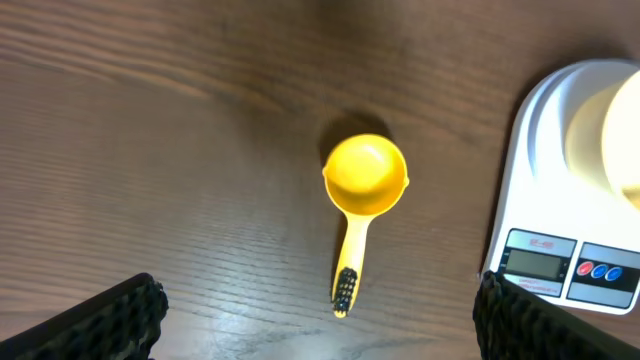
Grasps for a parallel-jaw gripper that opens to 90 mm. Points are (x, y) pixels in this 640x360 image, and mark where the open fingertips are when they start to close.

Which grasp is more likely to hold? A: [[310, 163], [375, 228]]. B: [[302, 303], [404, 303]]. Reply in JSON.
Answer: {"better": "A", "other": "off_balance"}

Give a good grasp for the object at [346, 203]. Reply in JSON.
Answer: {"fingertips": [[314, 198], [405, 192]]}

